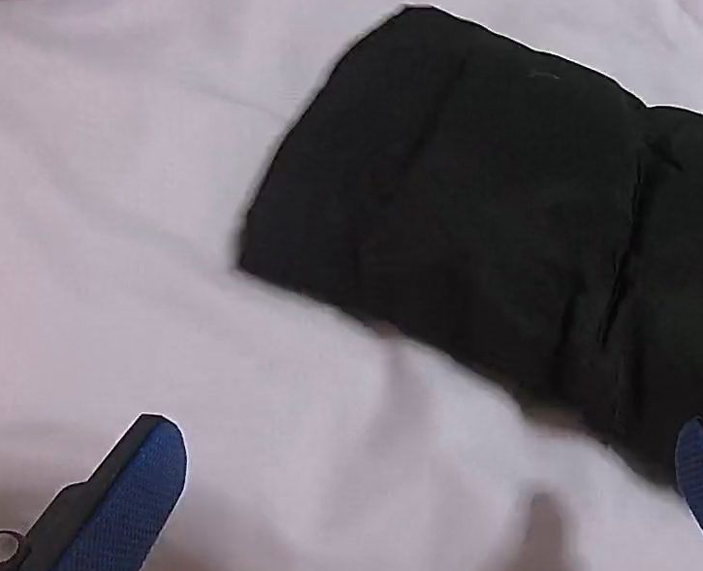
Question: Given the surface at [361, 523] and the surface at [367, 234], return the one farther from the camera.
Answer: surface at [367, 234]

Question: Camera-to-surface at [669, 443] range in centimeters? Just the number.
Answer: 15.0

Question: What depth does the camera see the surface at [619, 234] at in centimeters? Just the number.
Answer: 16.4

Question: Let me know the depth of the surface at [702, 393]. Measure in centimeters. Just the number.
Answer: 14.8

